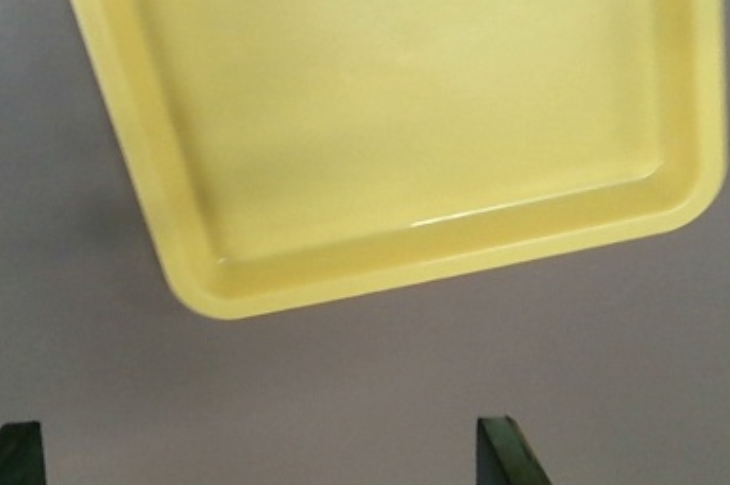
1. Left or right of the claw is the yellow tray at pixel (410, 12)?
Easy: right.
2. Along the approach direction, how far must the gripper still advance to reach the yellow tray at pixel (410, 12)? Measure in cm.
26.2 cm more.
